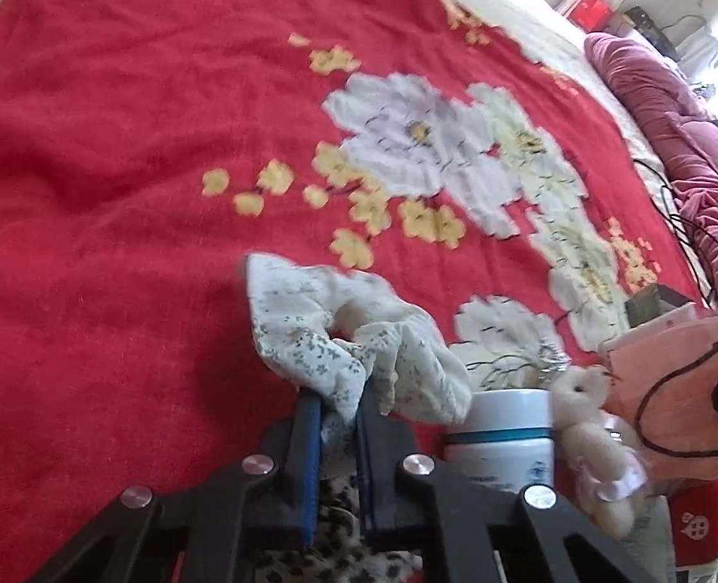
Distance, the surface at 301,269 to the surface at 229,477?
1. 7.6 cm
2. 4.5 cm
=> 1
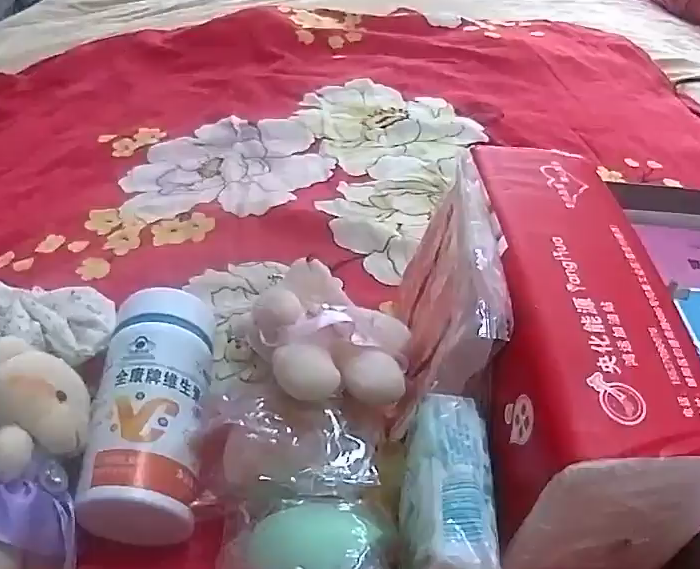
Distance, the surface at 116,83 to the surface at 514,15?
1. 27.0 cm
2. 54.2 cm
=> 2
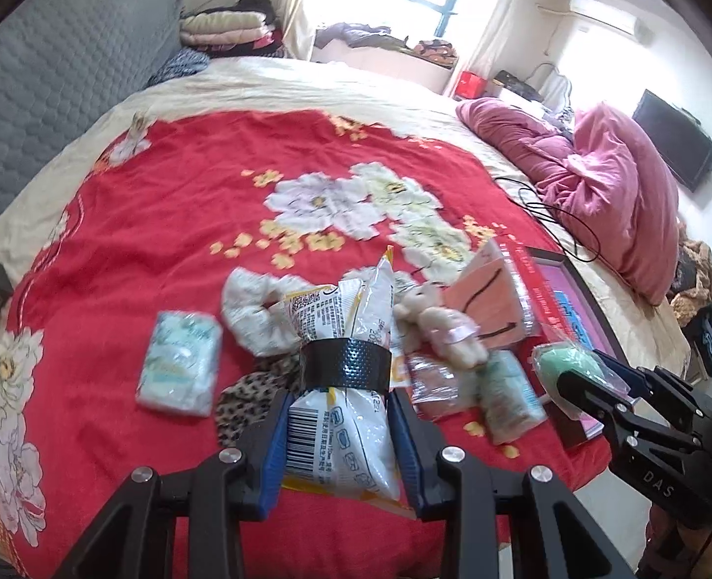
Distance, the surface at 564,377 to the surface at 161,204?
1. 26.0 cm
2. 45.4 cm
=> 2
